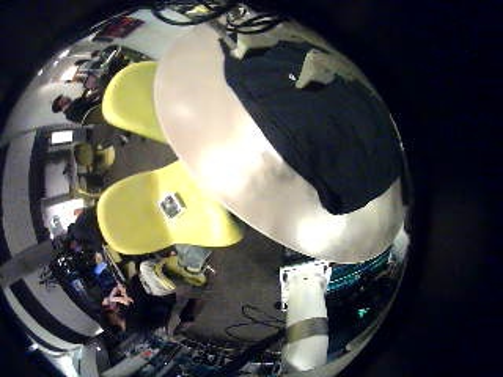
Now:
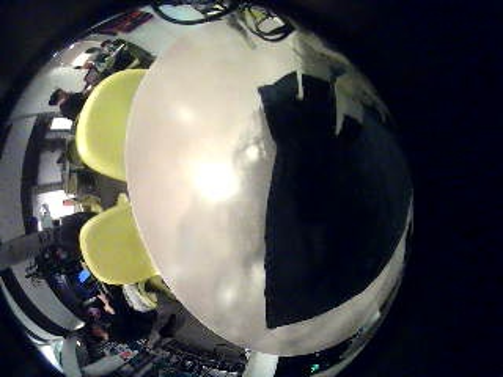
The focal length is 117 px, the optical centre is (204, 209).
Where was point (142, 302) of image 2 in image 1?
[160, 285]
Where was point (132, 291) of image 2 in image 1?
[149, 275]
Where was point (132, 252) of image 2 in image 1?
[149, 221]
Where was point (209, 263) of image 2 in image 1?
[225, 122]
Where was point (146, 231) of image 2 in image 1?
[175, 131]
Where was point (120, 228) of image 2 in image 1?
[137, 197]
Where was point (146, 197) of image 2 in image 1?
[176, 108]
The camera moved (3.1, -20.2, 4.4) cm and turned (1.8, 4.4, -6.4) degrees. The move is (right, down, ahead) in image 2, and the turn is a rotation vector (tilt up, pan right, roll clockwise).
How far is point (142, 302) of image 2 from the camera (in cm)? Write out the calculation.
Same point in image 1: (160, 285)
Lens distortion: too large to triangulate
Estimated depth ≈ 88.2 cm
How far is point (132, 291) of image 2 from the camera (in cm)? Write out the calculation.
Same point in image 1: (149, 275)
Lens distortion: too large to triangulate
Estimated depth ≈ 91.6 cm
